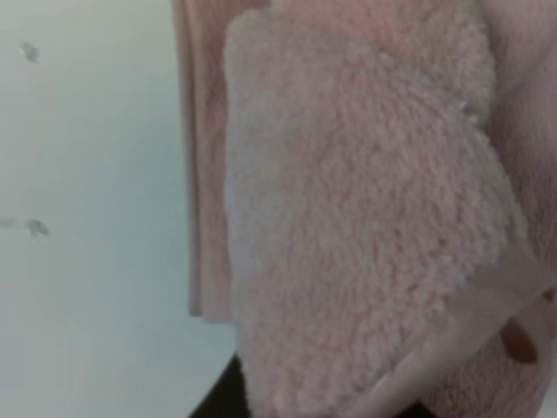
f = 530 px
Query: What's nearer the camera in this picture, point (2, 404) or point (36, 192)? Answer in a sentence.
Result: Comparing point (2, 404) with point (36, 192), the nearer to the camera is point (36, 192).
Query: what depth is point (88, 104) at
Answer in cm. Answer in a sentence.
Result: From the lens, point (88, 104) is about 22.8 cm away.
Query: From where this photo was taken, how far away is point (16, 211)? Answer in cm. Answer in a sentence.
Result: Point (16, 211) is at a depth of 24.9 cm.
Query: Let me know the depth of point (130, 146). Answer in cm. Answer in a sentence.
Result: The camera is separated from point (130, 146) by 23.5 cm.
Query: What's the distance to point (107, 70) from the camera position? Answer in cm. Answer in a sentence.
Result: Point (107, 70) sits 22.3 cm from the camera.
